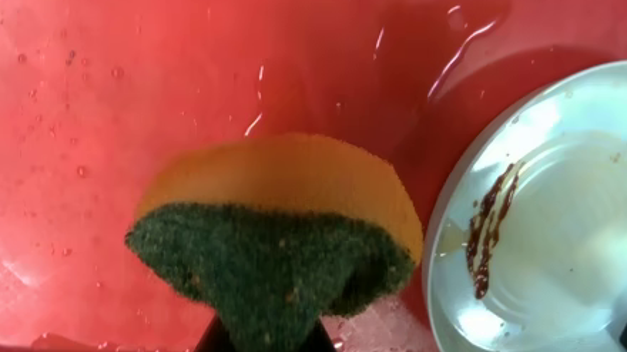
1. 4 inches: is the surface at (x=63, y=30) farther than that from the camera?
yes
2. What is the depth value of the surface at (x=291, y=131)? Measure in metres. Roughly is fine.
approximately 0.20 metres
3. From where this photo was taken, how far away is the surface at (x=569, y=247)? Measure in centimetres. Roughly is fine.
approximately 27 centimetres
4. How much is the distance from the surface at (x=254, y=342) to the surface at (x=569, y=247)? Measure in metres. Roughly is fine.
approximately 0.25 metres
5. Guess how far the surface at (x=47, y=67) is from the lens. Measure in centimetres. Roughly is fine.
approximately 16 centimetres
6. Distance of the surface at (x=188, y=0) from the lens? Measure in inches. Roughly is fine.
approximately 7 inches
